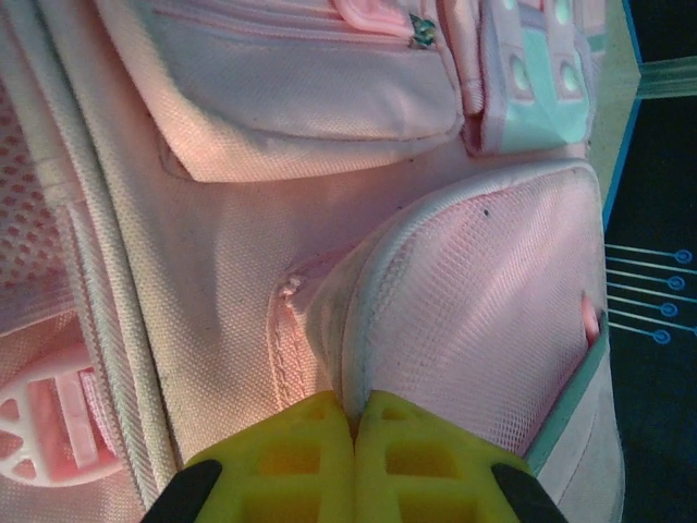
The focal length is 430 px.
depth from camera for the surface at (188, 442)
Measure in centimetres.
Around 9.8 centimetres.

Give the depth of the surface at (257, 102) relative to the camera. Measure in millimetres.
Roughly 94 millimetres from the viewpoint.

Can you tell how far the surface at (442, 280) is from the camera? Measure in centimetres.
Close to 11.5 centimetres.

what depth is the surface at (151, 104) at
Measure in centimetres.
Close to 8.6 centimetres.

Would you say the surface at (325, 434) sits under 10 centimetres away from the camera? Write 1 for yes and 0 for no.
1

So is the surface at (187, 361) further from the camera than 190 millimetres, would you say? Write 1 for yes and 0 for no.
0

